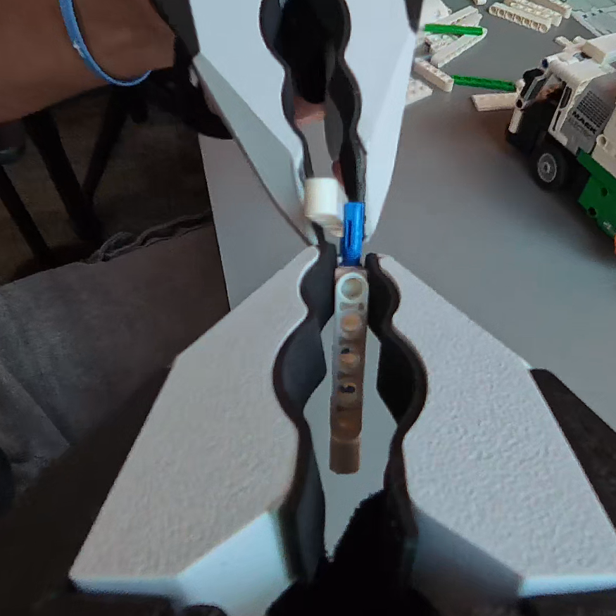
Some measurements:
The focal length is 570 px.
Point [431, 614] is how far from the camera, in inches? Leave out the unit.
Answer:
8.0
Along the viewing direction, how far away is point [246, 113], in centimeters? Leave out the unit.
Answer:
16.1
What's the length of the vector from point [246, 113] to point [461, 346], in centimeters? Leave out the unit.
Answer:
9.8
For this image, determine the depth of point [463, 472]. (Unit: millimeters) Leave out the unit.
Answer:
74
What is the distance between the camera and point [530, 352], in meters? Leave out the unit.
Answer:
0.286
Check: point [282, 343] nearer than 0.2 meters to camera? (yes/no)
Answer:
yes
